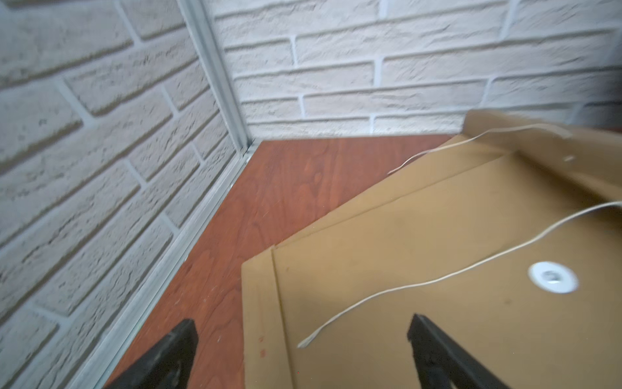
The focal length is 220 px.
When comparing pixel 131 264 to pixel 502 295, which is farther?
pixel 131 264

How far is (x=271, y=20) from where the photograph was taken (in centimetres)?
38.7

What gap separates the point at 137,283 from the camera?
28.1cm

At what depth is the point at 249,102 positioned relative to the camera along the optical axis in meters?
0.487

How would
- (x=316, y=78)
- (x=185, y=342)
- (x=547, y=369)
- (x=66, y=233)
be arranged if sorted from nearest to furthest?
(x=185, y=342) → (x=547, y=369) → (x=66, y=233) → (x=316, y=78)

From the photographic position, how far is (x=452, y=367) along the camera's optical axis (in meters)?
0.068

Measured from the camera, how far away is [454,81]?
0.390 meters

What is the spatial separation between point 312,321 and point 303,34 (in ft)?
1.370

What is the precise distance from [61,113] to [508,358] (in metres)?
0.418

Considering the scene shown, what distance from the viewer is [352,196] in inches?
12.54

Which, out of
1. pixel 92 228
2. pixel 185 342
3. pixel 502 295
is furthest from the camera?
pixel 92 228

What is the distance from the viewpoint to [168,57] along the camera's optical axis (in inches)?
12.39

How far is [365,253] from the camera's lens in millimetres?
238

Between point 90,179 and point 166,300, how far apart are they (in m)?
0.152

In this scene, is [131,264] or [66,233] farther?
[131,264]

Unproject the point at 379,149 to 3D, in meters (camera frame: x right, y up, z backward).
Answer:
(0.121, 0.073, -0.395)

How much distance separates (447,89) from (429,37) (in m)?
0.088

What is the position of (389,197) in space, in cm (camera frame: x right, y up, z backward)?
(9.8, -0.4, -27.9)

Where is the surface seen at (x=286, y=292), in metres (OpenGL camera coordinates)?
(-0.026, -0.097, -0.230)

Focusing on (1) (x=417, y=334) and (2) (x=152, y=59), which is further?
(2) (x=152, y=59)

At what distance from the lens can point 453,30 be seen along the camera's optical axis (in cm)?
35.3

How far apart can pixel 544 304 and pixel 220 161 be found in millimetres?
458

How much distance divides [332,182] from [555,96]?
0.388m
